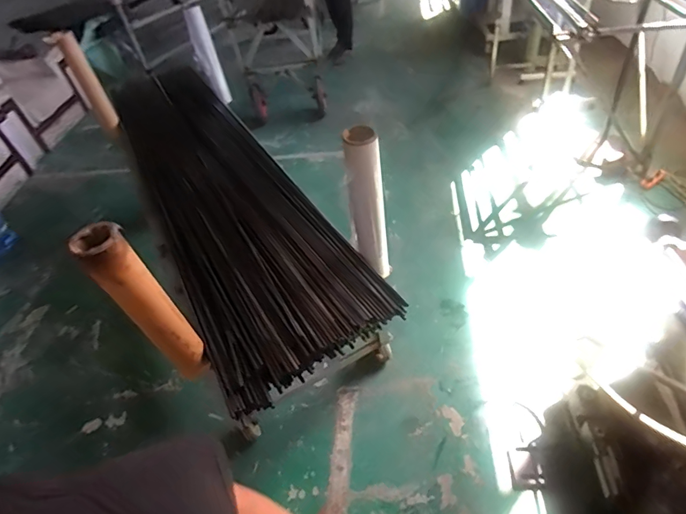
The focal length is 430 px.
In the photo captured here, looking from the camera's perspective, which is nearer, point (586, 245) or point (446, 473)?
point (446, 473)

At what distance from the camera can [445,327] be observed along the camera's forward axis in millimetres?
1871

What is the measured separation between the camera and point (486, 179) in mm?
2622

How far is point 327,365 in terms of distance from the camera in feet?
5.388

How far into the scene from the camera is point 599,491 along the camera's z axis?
3.928 ft

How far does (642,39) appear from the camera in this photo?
2.121m

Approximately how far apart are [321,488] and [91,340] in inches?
55.76

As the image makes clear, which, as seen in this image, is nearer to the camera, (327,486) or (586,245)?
(327,486)

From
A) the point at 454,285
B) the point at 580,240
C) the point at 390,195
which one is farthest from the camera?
the point at 390,195

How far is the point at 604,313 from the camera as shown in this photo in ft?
6.132

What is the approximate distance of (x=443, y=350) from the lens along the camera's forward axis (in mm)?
1811

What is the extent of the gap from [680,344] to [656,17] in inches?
72.22

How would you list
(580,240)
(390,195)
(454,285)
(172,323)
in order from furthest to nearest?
(390,195) > (580,240) > (454,285) > (172,323)

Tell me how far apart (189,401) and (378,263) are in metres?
1.150

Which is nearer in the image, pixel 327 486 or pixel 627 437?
pixel 627 437

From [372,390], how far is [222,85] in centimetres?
188.6

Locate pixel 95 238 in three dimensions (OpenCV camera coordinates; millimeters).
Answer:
(-493, -38, 915)

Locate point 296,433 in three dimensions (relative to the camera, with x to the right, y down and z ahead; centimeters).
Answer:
(-16.9, 66.9, 164.1)

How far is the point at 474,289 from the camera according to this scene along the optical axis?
7.119 ft

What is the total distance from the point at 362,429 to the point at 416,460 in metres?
0.234

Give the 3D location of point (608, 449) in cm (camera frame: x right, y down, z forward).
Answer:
(79.8, 57.8, 119.8)

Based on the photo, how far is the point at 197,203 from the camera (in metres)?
1.596

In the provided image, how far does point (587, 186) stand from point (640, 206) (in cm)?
30.9
